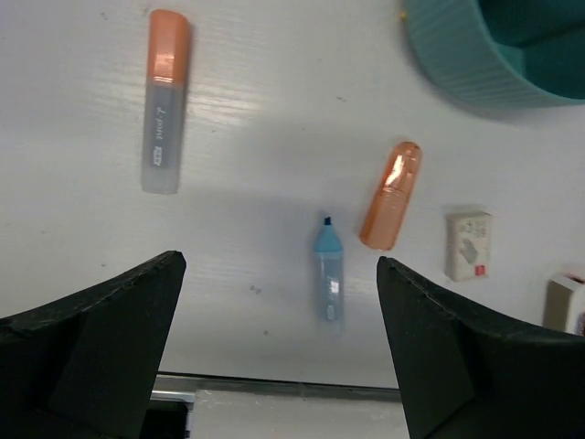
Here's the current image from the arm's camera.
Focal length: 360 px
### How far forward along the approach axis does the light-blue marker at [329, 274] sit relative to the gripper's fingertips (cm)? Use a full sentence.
Ignoring sideways offset, the light-blue marker at [329, 274] is ahead of the fingertips along the approach axis by 6.6 cm.

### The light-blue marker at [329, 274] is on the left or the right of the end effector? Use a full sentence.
From the hand's current position, the light-blue marker at [329, 274] is to the right.

